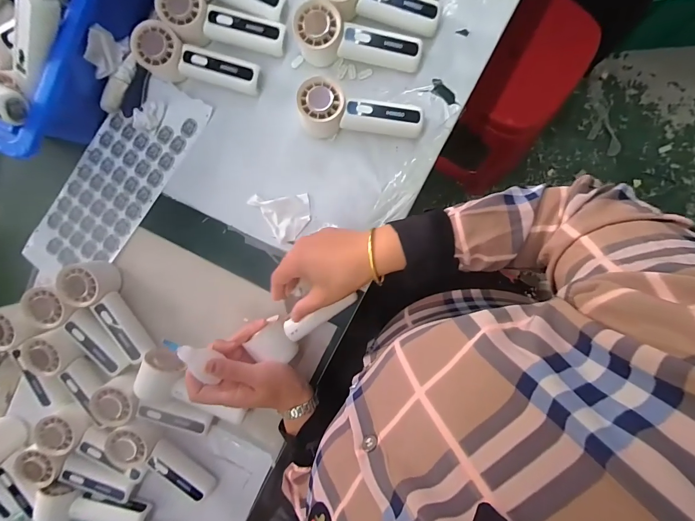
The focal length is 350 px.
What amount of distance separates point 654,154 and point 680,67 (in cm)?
26.1

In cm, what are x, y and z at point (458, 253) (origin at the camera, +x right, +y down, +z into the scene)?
(10.9, -0.7, 34.2)

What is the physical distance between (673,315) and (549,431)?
8.0 centimetres

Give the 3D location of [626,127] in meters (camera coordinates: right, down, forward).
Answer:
(0.868, -0.413, 1.092)

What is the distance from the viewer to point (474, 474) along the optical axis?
7.51 inches

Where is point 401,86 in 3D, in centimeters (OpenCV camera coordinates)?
(7.1, -22.8, 46.1)

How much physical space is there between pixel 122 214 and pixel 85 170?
8.6 cm

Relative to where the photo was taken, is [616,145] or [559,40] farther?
[616,145]

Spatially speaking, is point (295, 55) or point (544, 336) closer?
point (544, 336)

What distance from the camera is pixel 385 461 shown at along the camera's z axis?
24.3 centimetres

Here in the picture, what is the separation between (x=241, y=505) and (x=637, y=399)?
546 mm

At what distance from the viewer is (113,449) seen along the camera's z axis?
1.546 feet

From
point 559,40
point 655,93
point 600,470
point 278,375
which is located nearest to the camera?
point 600,470

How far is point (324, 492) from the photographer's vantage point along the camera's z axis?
11.33 inches

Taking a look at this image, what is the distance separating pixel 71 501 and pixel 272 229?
489 millimetres

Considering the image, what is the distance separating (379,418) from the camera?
0.898ft

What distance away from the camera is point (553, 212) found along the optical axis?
1.048 feet

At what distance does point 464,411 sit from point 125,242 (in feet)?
1.669

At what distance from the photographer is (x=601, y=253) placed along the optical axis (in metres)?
0.250

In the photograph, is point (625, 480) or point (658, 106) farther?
point (658, 106)

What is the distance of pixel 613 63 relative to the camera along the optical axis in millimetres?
1085

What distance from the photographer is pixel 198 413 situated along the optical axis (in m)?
0.490

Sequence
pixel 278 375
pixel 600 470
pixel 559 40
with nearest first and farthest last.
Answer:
pixel 600 470 → pixel 278 375 → pixel 559 40
